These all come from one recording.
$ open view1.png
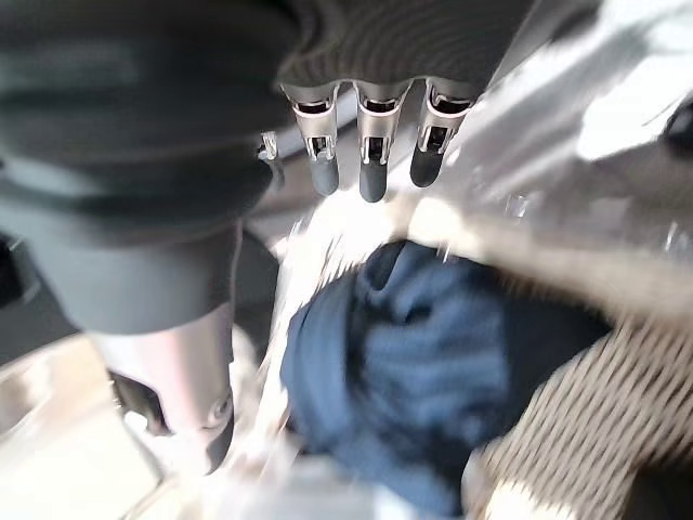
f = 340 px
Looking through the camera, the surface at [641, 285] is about 0.188 m away.
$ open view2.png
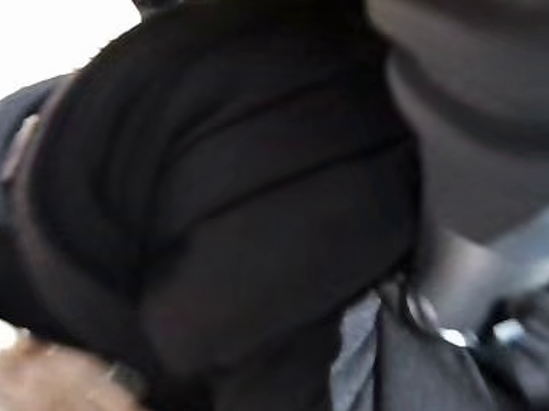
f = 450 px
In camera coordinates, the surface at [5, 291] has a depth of 0.097 m.
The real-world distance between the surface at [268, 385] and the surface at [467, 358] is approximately 0.044 m.
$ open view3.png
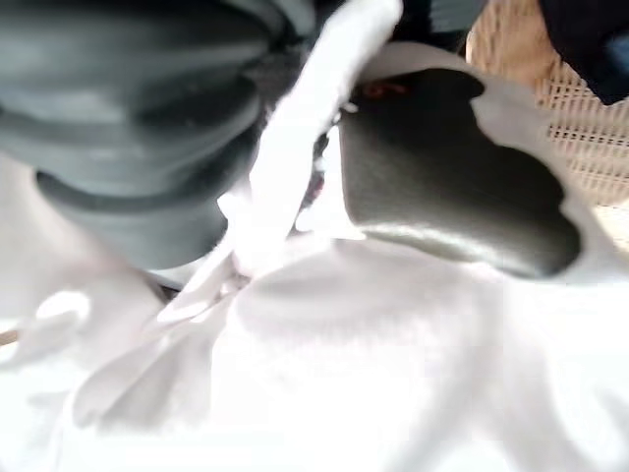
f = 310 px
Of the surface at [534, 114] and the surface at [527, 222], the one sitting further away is the surface at [534, 114].
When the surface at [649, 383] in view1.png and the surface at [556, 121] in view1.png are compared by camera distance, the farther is the surface at [556, 121] in view1.png.
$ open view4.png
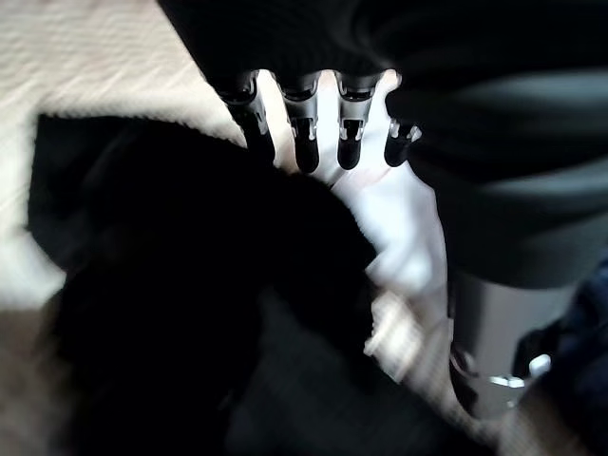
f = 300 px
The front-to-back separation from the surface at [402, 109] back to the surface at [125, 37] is 0.139 m.
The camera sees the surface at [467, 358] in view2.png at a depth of 0.098 m.
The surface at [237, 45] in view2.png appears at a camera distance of 0.093 m.
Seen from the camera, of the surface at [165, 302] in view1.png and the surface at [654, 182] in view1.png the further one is the surface at [654, 182] in view1.png.
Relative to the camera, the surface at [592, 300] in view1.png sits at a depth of 0.199 m.
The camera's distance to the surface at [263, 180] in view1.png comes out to 0.067 m.
